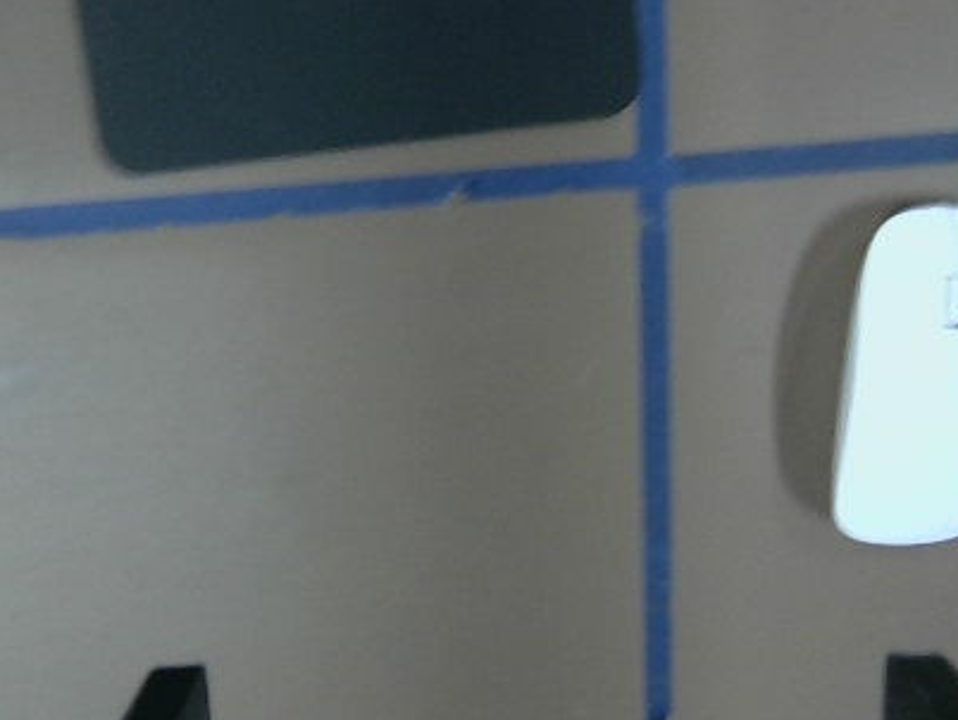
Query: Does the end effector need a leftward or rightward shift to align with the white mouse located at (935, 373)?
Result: right
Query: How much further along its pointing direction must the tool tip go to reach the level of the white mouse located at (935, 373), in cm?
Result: 19.9
